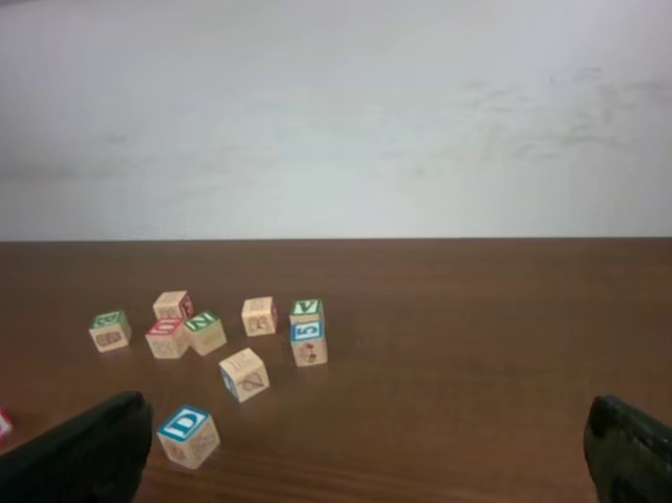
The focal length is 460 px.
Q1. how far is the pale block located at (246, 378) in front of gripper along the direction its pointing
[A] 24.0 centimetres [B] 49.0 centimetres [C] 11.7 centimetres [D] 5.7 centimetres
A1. [A] 24.0 centimetres

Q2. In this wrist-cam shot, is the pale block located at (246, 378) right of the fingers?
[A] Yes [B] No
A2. [B] No

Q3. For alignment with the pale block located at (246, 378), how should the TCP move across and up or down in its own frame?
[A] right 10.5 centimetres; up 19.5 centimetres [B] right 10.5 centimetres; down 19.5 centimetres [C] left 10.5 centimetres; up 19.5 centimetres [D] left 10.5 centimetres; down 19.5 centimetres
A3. [D] left 10.5 centimetres; down 19.5 centimetres

